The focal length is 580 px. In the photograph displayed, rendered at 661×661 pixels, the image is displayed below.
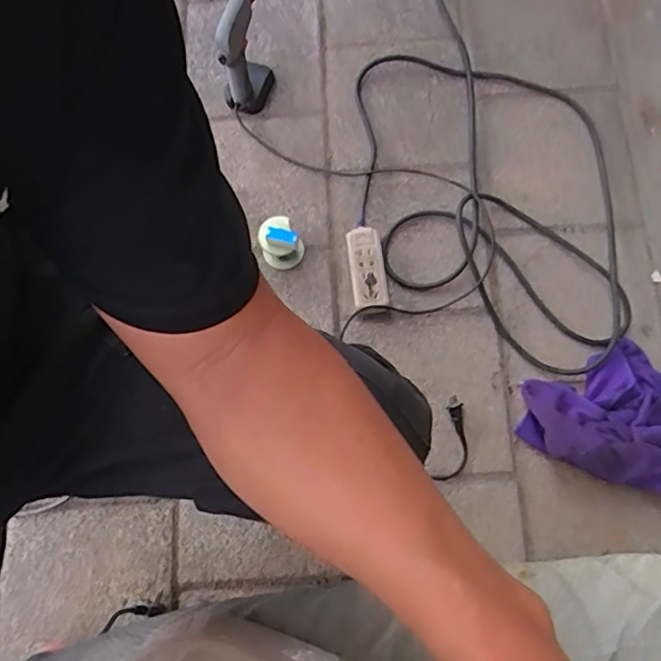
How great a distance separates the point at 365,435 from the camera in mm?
317

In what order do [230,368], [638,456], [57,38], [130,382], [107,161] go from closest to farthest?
[57,38], [107,161], [230,368], [130,382], [638,456]

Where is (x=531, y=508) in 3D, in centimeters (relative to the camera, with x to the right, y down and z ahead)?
(28.7, 25.5, 82.8)

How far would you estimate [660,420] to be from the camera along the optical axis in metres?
0.826

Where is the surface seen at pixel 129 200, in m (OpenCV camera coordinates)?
(-0.091, -0.059, 0.263)

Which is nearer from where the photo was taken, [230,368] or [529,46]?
[230,368]

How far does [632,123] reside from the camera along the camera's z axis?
103.0cm

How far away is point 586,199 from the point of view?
943mm

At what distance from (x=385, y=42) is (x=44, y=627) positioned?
3.484 ft

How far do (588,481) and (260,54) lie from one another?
2.882ft

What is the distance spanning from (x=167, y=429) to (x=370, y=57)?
834mm

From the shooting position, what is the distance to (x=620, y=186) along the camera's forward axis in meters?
0.957

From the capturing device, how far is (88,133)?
0.233m

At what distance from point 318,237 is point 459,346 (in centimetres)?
29.0

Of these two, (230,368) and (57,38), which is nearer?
(57,38)

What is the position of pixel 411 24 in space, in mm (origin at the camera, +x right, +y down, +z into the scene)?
(143, -542, 1023)

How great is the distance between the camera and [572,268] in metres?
0.910

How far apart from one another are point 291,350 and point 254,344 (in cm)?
2.1

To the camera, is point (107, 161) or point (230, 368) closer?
point (107, 161)

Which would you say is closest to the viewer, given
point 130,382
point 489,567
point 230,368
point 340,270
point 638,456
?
point 489,567

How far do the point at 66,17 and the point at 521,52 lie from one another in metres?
1.046

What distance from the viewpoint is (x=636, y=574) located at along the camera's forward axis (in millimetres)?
432

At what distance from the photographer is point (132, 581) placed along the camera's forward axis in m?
0.831
